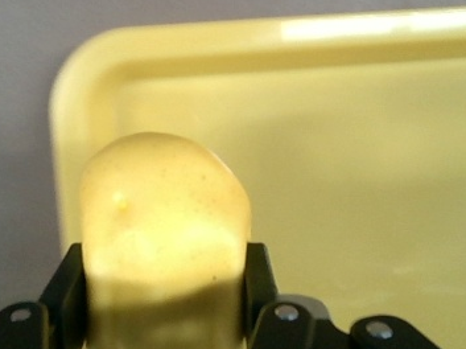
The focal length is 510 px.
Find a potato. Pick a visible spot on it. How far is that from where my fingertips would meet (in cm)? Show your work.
Where the fingertips would meet: pixel (168, 293), depth: about 16.4 cm
Potato: pixel (165, 233), depth: about 12.8 cm
Ahead = object depth - fingertip depth = 12.8 - 16.4 = -3.6 cm
Right of the fingertips: about 0.2 cm
Down from the fingertips: about -2.9 cm
Distance = sqrt(ahead^2 + right^2 + down^2) = sqrt((-3.6)^2 + 0.2^2 + (-2.9)^2) = 4.6 cm
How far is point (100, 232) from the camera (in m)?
0.134
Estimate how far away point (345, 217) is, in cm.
25.6
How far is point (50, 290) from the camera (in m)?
0.129
